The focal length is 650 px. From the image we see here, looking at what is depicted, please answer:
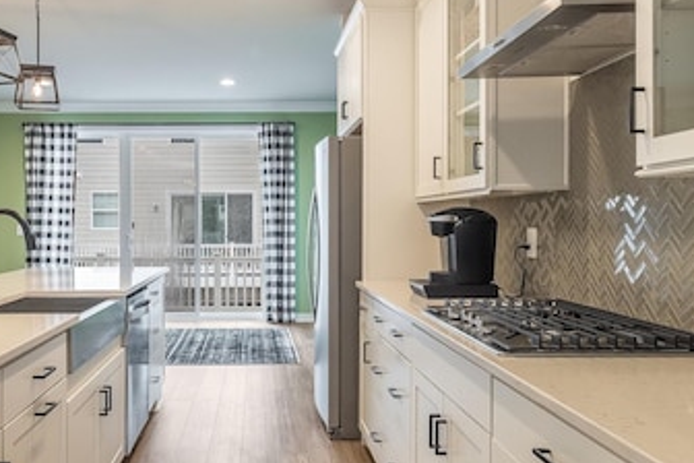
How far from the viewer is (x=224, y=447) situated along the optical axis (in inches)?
135

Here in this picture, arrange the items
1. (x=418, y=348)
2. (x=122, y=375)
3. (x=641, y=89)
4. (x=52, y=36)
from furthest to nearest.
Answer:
1. (x=52, y=36)
2. (x=122, y=375)
3. (x=418, y=348)
4. (x=641, y=89)

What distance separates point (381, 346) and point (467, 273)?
0.50 m

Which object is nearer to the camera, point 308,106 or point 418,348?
point 418,348

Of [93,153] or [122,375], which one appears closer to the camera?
[122,375]

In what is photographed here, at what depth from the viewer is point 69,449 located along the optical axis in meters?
2.03

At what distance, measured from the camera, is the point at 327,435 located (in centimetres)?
369

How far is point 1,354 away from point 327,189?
2362 millimetres

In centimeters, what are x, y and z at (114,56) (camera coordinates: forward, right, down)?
(529, -196, -146)

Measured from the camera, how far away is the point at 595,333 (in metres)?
1.69

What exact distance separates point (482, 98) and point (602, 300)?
2.70 feet

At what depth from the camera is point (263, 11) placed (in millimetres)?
4296

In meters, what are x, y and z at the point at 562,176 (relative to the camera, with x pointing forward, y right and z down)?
(2.47, 0.76, -0.19)

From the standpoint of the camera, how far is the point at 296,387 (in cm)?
479

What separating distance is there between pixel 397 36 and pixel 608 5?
6.54 ft

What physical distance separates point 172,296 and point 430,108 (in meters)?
5.33

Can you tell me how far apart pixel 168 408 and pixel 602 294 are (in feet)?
9.56

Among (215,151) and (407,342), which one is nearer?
(407,342)

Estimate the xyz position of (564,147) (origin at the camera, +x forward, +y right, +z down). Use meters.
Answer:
(2.49, 0.77, -0.30)

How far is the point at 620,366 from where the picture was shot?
4.84 feet

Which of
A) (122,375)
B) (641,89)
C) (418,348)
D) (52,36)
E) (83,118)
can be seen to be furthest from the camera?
(83,118)

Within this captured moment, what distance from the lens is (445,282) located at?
9.11 feet

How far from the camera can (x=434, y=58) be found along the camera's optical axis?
3090 mm
